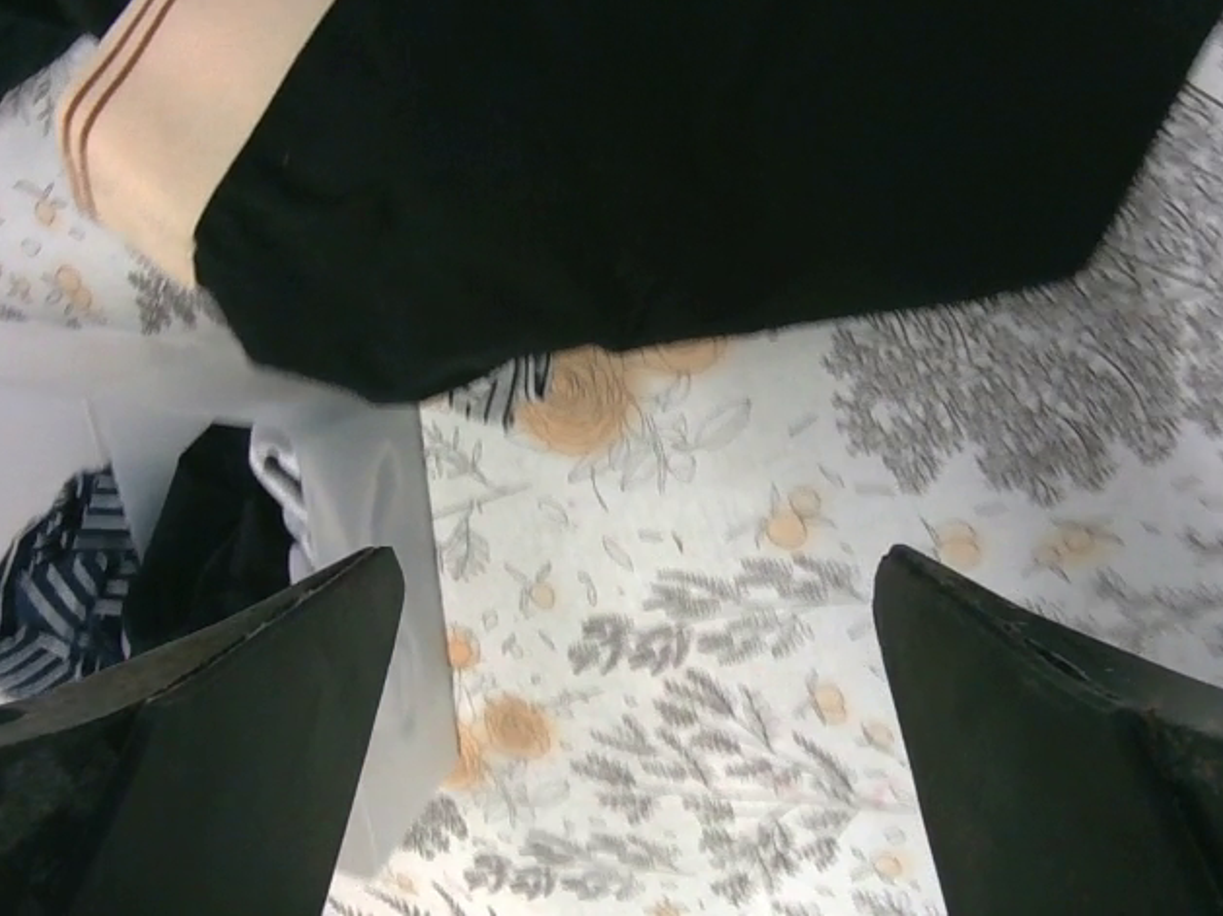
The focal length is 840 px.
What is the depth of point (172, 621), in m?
0.250
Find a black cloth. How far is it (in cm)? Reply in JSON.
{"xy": [220, 545], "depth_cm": 25.6}
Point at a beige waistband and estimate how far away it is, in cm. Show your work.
Location: (174, 88)
Edges: (99, 49), (253, 127)
Size in pixels = sqrt((253 - 99)^2 + (127 - 49)^2) = 173 px
Actual size: about 3.5 cm
Distance = focal length * actual size / size in pixels = 840 * 3.5 / 173 = 17.0 cm
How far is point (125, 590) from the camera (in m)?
0.256
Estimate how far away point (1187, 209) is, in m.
0.183
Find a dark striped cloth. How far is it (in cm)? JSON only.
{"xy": [49, 634], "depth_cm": 25.8}
